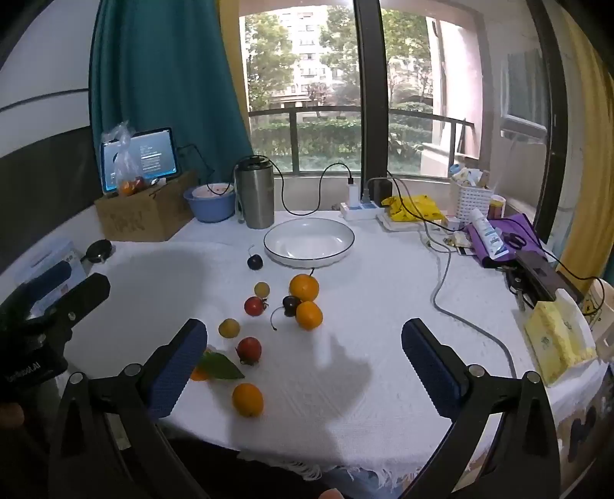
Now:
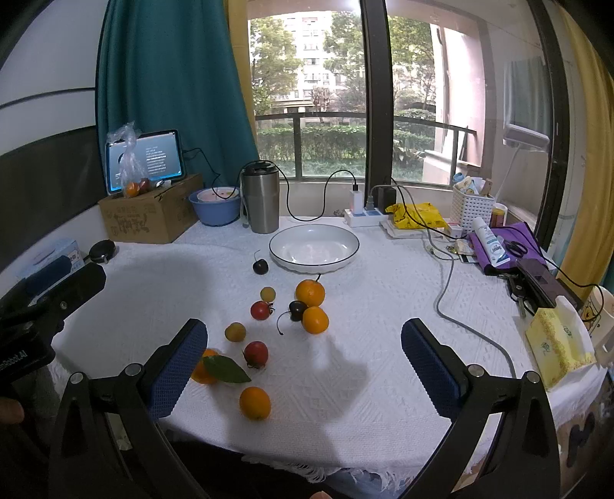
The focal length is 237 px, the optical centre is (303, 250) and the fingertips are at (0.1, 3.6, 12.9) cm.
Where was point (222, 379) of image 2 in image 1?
[214, 375]
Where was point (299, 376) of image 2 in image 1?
[292, 371]
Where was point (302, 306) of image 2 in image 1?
[296, 301]
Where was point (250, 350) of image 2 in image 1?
[242, 346]
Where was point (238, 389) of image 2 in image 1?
[231, 385]
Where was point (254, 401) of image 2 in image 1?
[247, 398]
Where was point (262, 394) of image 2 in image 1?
[254, 391]
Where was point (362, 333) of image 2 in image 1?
[356, 327]
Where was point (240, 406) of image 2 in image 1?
[232, 402]
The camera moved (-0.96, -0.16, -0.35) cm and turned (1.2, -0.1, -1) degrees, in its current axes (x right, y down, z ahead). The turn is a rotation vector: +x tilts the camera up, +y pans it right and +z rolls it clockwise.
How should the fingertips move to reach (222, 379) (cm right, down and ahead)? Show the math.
Match in image 1: (214, 375)
Lens distortion: too large to triangulate
Depth: about 21.7 cm
Right of the camera: about -8.7 cm
Down from the camera: about 13.9 cm
Offset = (right, down, depth) - fingertips = (-8.7, 13.9, 21.7) - (0.1, 3.6, 12.9) = (-8.8, 10.3, 8.8) cm
Would closing now pinch that exact spot? no
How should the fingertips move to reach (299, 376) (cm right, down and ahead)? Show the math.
Match in image 1: (292, 371)
Lens distortion: too large to triangulate
Depth: about 24.2 cm
Right of the camera: about -0.5 cm
Down from the camera: about 14.3 cm
Offset = (right, down, depth) - fingertips = (-0.5, 14.3, 24.2) - (0.1, 3.6, 12.9) = (-0.6, 10.7, 11.3) cm
Would closing now pinch that exact spot? no
